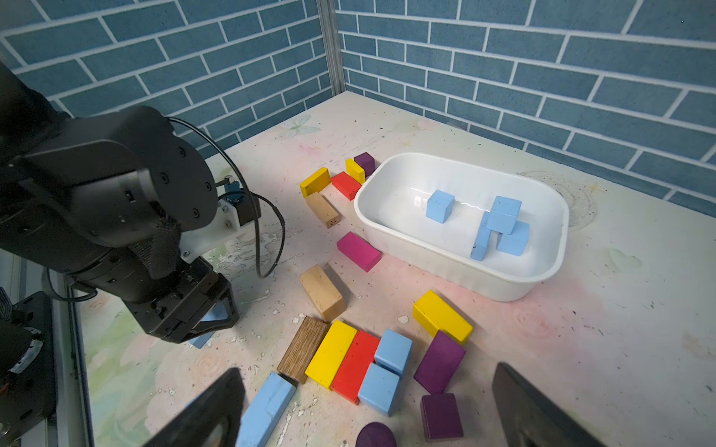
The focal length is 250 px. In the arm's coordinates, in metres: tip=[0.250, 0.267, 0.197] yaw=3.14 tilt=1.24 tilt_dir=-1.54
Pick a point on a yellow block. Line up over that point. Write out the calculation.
Yellow block: at (433, 312)
Where the gripper would land: (378, 434)
Offset right in the picture ≈ 0.063 m
Offset up in the picture ≈ 0.102 m
Picture right, in the arm's axes = (cos(yaw), sin(yaw)) = (cos(3.14), sin(3.14)) = (-1.000, 0.002)
Picture up, in the arm's axes = (-sin(yaw), cos(yaw)) = (-0.002, -1.000)
Move = offset right × picture right + offset up × picture up = 0.063 × (-1.000, 0.002) + 0.102 × (-0.002, -1.000) = (-0.063, -0.102) m
New position = tip + move = (0.250, 0.267) + (-0.063, -0.102) = (0.187, 0.165) m
Length of the move = √((-0.063)² + (-0.102)²) = 0.120 m
Lined up to begin with (within 0.02 m)? 0.120 ≥ 0.02, so no
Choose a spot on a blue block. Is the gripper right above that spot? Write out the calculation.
Blue block: at (393, 346)
Where the gripper would land: (378, 434)
Offset right in the picture ≈ 0.017 m
Offset up in the picture ≈ 0.069 m
Picture right, in the arm's axes = (cos(yaw), sin(yaw)) = (cos(3.14), sin(3.14)) = (-1.000, 0.002)
Picture up, in the arm's axes = (-sin(yaw), cos(yaw)) = (-0.002, -1.000)
Move = offset right × picture right + offset up × picture up = 0.017 × (-1.000, 0.002) + 0.069 × (-0.002, -1.000) = (-0.017, -0.069) m
New position = tip + move = (0.250, 0.267) + (-0.017, -0.069) = (0.233, 0.198) m
Length of the move = √((-0.017)² + (-0.069)²) = 0.071 m
Lined up (within 0.02 m)? 0.071 ≥ 0.02, so no
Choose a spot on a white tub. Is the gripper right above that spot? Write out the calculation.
White tub: at (391, 213)
Where the gripper would land: (378, 434)
Offset right in the picture ≈ 0.032 m
Offset up in the picture ≈ 0.280 m
Picture right, in the arm's axes = (cos(yaw), sin(yaw)) = (cos(3.14), sin(3.14)) = (-1.000, 0.002)
Picture up, in the arm's axes = (-sin(yaw), cos(yaw)) = (-0.002, -1.000)
Move = offset right × picture right + offset up × picture up = 0.032 × (-1.000, 0.002) + 0.280 × (-0.002, -1.000) = (-0.033, -0.280) m
New position = tip + move = (0.250, 0.267) + (-0.033, -0.280) = (0.217, -0.013) m
Length of the move = √((-0.033)² + (-0.280)²) = 0.282 m
Lined up (within 0.02 m)? 0.282 ≥ 0.02, so no
